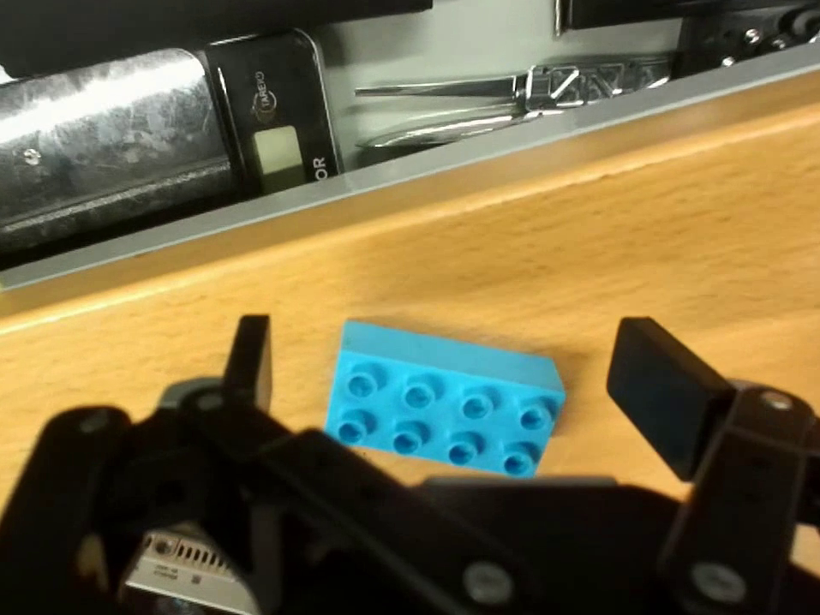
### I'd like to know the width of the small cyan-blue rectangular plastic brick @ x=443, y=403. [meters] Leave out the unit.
0.038

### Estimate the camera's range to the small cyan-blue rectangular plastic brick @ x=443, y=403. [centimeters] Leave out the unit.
19.1

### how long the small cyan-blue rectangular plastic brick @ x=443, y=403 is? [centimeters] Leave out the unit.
6.8

